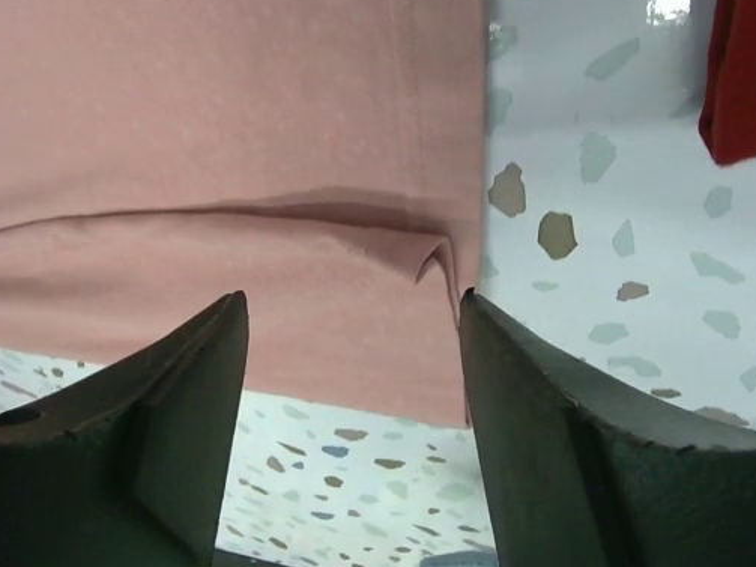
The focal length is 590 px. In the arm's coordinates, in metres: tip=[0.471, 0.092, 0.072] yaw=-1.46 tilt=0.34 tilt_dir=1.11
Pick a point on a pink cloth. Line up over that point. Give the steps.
Pink cloth: at (167, 83)
Where the gripper would land: (406, 170)
Offset right in the image ≈ -0.082 m
Offset up in the image ≈ 0.020 m
Image right, in the arm's axes = (cos(yaw), sin(yaw)) = (cos(-1.46), sin(-1.46)) = (0.111, -0.994)
Image up, in the arm's axes = (-sin(yaw), cos(yaw)) = (0.994, 0.111)
Move = offset right · image right + offset up · image up = -0.082 · (0.111, -0.994) + 0.020 · (0.994, 0.111) = (0.011, 0.084) m
Target = tip + move = (0.471, 0.092) + (0.011, 0.084) = (0.482, 0.176) m
Distance to move = √(0.011² + 0.084²) = 0.085 m
Already lined up (within 0.02 m)? 0.085 ≥ 0.02, so no
